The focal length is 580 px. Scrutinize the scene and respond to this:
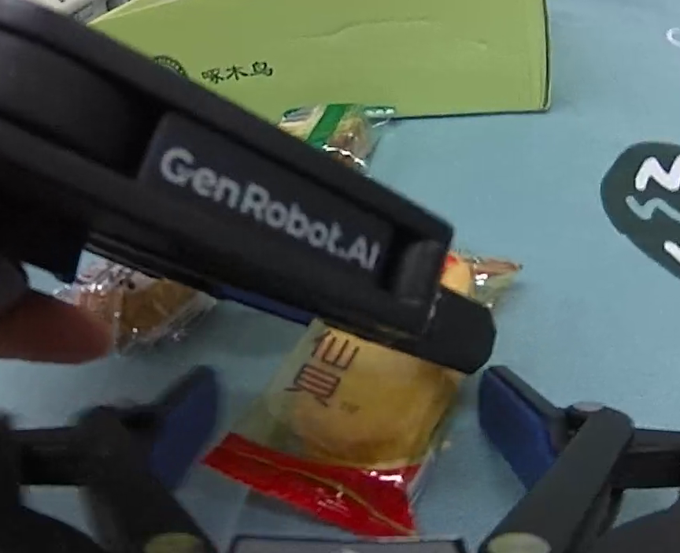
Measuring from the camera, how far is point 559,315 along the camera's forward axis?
0.613 ft

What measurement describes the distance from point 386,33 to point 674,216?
0.566ft

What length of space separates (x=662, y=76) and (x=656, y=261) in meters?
0.18

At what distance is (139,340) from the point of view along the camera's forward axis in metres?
0.21

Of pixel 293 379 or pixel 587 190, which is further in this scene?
pixel 587 190

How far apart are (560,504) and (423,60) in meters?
0.27

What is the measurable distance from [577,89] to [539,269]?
0.544 ft

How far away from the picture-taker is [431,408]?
5.77 inches

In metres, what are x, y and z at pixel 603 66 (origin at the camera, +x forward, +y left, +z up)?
(0.334, -0.170, 0.133)

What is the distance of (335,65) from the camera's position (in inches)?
12.23

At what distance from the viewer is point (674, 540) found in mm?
55

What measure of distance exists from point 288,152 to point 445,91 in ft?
0.82

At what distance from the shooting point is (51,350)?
0.12m

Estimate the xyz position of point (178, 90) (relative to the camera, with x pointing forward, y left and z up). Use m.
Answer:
(0.066, 0.019, 0.022)

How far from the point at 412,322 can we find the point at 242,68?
0.27m

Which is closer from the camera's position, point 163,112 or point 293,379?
point 163,112

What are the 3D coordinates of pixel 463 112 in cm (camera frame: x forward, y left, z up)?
(30.9, -6.8, 9.0)

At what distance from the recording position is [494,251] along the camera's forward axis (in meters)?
0.22

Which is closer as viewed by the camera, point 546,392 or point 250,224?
point 250,224

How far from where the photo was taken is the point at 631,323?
176 millimetres

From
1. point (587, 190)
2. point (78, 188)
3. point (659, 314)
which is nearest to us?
point (78, 188)

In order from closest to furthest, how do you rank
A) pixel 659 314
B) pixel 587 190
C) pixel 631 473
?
1. pixel 631 473
2. pixel 659 314
3. pixel 587 190

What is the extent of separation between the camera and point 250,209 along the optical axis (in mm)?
76
